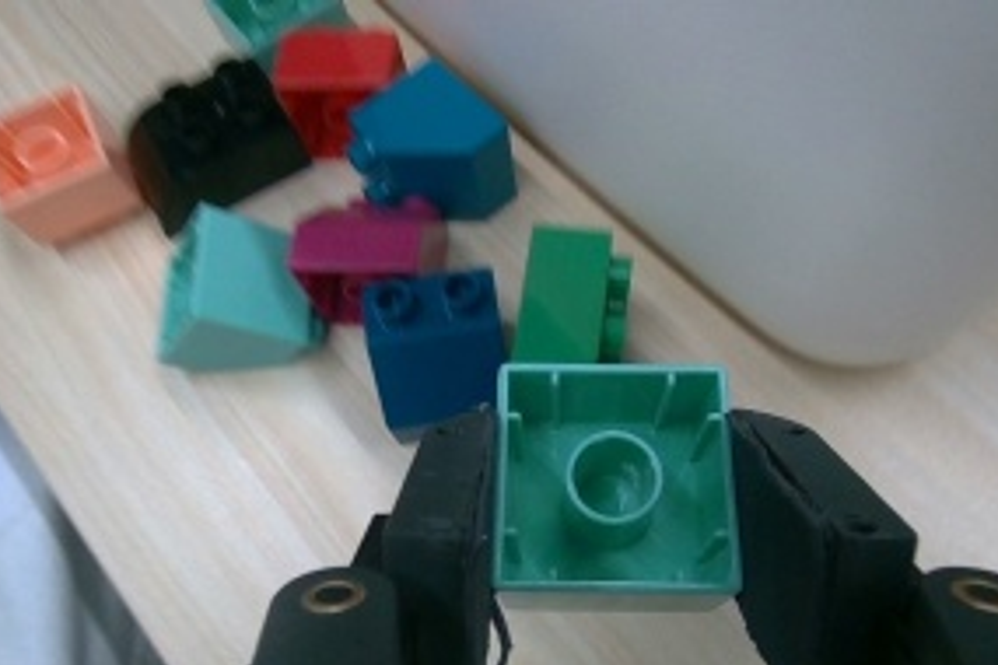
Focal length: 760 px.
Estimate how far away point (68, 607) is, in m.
0.214
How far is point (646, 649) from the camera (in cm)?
17.8
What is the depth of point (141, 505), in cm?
19.6
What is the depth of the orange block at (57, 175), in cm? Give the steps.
Actual size ≈ 3.8 cm
Endpoints: (28, 107), (84, 235)
Size in the image = √((84 − 28)² + (235 − 107)²) = 140 px
Depth = focal length × actual size ÷ size in the image = 760 × 3.8 ÷ 140 = 20.6 cm
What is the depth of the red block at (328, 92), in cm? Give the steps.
Actual size ≈ 2.7 cm
Endpoints: (274, 92), (376, 92)
Size in the image = 376 − 274 = 102 px
Depth = focal length × actual size ÷ size in the image = 760 × 2.7 ÷ 102 = 20.1 cm
